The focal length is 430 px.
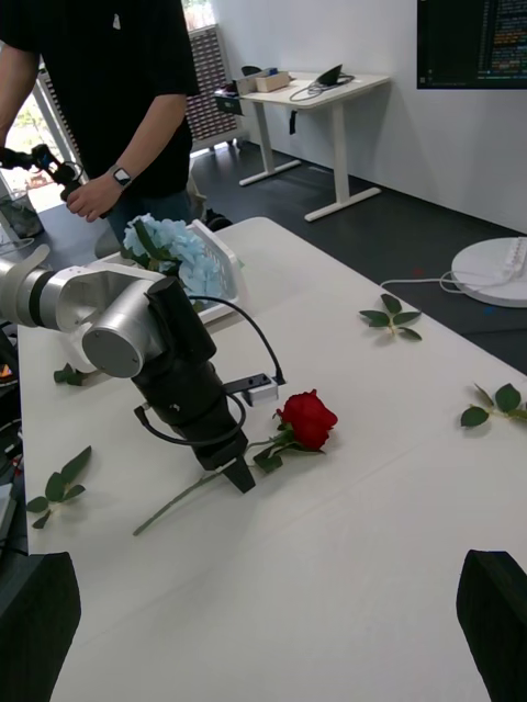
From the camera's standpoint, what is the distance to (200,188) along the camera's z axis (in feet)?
12.50

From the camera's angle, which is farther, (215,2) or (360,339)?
(215,2)

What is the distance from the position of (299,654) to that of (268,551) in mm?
111

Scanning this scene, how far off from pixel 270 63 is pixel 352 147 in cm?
112.2

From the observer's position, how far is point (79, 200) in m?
1.13

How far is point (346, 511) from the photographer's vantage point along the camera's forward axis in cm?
52.7

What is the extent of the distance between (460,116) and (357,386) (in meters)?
2.15

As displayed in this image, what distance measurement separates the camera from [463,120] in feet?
7.15

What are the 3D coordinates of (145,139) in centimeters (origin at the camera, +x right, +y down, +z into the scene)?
(-29.1, -55.1, 110.8)

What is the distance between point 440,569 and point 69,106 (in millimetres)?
1368

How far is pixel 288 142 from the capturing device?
12.412 ft

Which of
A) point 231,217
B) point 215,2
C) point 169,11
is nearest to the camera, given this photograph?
point 169,11

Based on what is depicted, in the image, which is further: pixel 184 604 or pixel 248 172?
pixel 248 172

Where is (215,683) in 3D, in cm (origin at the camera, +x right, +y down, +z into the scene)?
(-4.2, 32.6, 41.9)

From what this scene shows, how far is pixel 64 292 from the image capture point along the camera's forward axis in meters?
0.47

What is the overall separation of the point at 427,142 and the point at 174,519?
8.498 ft

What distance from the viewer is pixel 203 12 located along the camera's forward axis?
12.587ft

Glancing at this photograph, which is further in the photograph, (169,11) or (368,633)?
(169,11)

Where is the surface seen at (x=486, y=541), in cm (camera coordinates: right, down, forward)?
(25.1, 20.7, 46.8)

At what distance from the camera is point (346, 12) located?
2507 mm

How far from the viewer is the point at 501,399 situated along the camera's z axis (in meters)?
0.60

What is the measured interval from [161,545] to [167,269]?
0.56m

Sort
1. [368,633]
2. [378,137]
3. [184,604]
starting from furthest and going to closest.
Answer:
[378,137], [184,604], [368,633]
